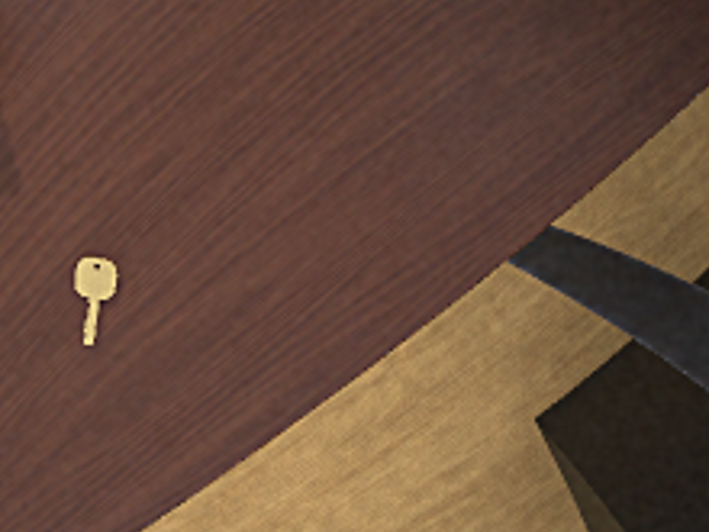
I wonder if the spot at (572, 320) is further away from the camera than the spot at (449, 149).
Answer:
yes
I wonder if the spot at (246, 285) is further away from the camera than the spot at (388, 482).
Answer:
no
Can you measure the spot at (449, 149) to the spot at (385, 153)?
Answer:
about 4.2 centimetres
Less than 60 centimetres between the lens and the key at (95, 288)?
Answer:
yes
Compute the depth of the spot at (385, 153) in camera coordinates.
Answer:
about 33.6 centimetres
How far apart are the spot at (572, 320) and the key at (95, 288) in real space, point to point?
Answer:
about 127.7 centimetres
Say the depth of the spot at (66, 11).
Answer:
about 27.9 centimetres
does the spot at (427, 49) exceed 76 centimetres in distance from the camera
Answer:
no
